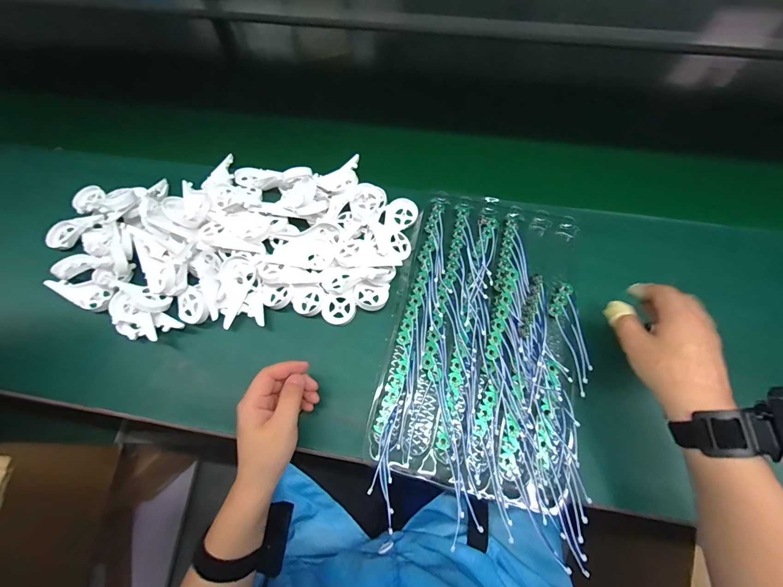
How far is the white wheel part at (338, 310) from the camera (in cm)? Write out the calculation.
Edges: (321, 308), (356, 308)
Real span ~ 4.6 cm
Span in the image = 356 - 321 = 35 px
Focal length ~ 360 px
Distance = focal length * real span / span in the image = 360 * 4.6 / 35 = 47.3 cm
